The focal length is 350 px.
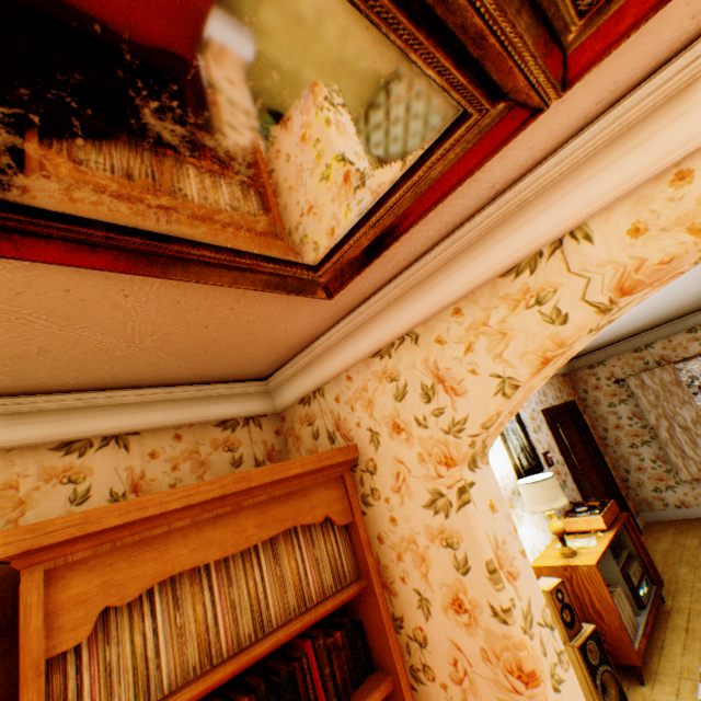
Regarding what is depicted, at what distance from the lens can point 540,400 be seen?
5.87 meters

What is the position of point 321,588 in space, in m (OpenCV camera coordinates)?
(-0.13, 1.09, 1.61)

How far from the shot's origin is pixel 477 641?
1.48 m

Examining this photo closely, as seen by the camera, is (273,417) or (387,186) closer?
(387,186)

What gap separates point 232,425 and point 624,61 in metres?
2.45

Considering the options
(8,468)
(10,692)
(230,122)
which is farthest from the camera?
(8,468)

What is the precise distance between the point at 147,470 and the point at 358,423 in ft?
3.95

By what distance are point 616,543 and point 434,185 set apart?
5048 mm

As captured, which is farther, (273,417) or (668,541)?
(668,541)

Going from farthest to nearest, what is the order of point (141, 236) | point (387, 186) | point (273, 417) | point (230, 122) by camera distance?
point (273, 417)
point (387, 186)
point (141, 236)
point (230, 122)

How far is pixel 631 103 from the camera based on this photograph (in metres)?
1.01

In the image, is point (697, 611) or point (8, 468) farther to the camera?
point (697, 611)

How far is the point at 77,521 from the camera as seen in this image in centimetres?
108

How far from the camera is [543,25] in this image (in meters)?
0.75

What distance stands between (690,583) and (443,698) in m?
4.72

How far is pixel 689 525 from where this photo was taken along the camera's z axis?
5789 mm

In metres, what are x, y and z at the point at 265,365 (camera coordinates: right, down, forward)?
(-0.55, 0.10, 2.29)

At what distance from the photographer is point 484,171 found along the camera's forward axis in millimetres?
1171

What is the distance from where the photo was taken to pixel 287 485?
161cm

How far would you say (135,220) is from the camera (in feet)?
3.03

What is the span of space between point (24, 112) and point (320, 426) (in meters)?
1.91

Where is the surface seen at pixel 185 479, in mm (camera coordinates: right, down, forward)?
(-963, 752, 2047)

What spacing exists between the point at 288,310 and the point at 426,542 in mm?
1288
